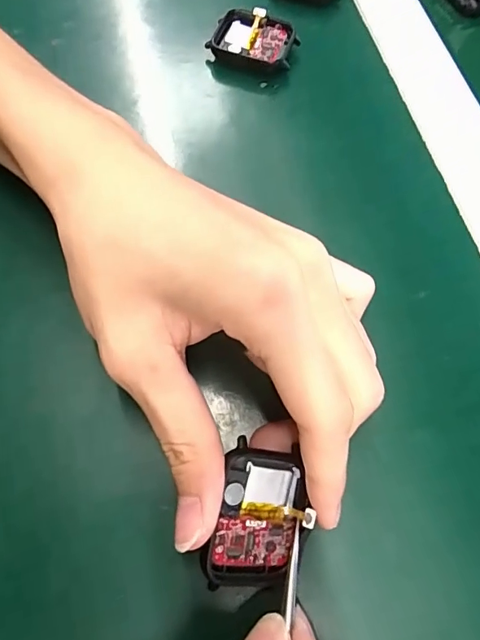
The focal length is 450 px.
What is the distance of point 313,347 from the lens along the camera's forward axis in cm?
13.4

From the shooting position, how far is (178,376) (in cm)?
15.2

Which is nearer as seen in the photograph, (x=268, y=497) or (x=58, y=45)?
(x=268, y=497)

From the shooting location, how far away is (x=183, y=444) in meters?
0.149

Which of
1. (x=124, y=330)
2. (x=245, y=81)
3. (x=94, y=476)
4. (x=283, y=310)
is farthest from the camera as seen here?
(x=245, y=81)

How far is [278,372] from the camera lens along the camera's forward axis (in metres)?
0.138

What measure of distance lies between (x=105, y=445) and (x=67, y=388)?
0.029m

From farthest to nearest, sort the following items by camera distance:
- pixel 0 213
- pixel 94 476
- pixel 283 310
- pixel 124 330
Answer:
pixel 0 213 > pixel 94 476 > pixel 124 330 > pixel 283 310

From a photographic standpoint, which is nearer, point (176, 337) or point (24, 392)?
point (176, 337)

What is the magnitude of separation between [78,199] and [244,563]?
138mm

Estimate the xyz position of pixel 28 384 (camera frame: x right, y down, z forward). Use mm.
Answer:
(-87, 26, 188)

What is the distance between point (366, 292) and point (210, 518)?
0.104m

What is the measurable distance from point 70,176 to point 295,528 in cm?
15.0

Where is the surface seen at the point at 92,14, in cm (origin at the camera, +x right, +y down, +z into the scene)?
(-8.9, -18.4, 26.3)

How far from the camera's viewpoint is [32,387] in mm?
188

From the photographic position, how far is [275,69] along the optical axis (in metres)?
0.245

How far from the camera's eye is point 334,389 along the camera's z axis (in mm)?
140

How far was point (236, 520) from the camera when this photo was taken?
0.522 ft

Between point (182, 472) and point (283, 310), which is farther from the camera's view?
point (182, 472)

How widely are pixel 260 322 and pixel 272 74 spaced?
18.2 centimetres

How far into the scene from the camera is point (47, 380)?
0.619 ft

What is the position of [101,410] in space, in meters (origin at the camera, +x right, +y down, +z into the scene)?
(-0.055, 0.035, 0.182)

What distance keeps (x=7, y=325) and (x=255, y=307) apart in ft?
0.413
